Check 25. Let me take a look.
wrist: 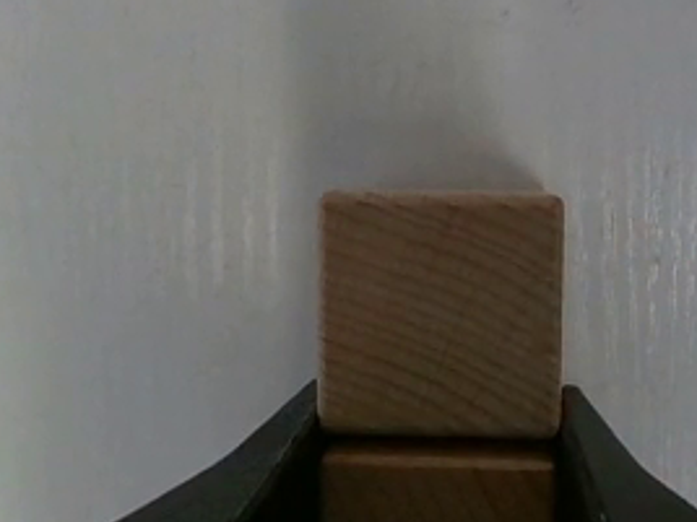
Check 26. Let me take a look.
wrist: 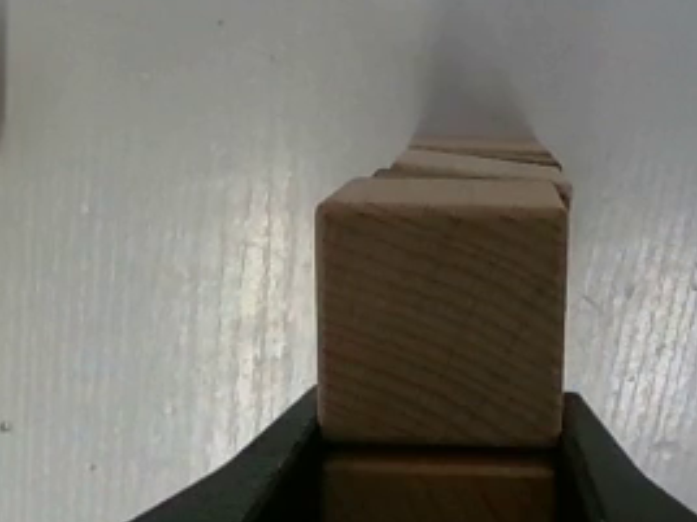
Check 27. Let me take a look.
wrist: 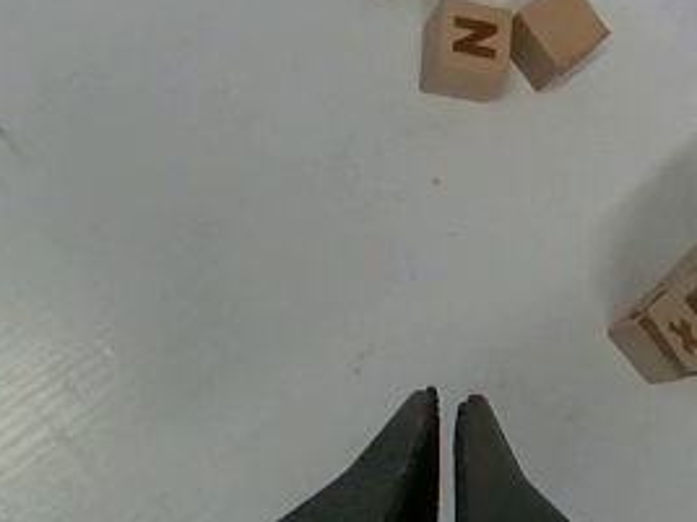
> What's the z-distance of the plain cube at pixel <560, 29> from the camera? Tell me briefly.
Approximately 41.1cm.
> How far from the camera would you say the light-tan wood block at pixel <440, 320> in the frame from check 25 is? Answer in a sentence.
I'd say 12.3cm.
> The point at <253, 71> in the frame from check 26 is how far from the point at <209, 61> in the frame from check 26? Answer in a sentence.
They're about 1.0cm apart.
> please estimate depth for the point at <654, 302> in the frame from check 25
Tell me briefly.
About 15.2cm from the camera.
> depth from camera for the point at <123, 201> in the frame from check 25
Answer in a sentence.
It's about 16.3cm away.
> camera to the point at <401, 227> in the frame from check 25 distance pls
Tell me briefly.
12.3cm.
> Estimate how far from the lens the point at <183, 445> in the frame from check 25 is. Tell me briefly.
Close to 16.9cm.
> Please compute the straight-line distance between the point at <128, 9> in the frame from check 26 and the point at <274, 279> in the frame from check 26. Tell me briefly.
~6.8cm
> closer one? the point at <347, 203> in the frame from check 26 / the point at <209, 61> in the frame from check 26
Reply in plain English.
The point at <347, 203> in the frame from check 26, by the look of it.
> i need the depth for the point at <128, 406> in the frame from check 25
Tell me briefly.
16.9cm, roughly.
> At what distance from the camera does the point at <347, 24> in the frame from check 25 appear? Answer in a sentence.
Its depth is about 15.2cm.
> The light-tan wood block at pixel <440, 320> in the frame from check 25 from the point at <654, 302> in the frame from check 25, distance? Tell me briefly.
Roughly 4.6cm in a straight line.
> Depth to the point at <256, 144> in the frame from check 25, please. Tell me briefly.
15.8cm.
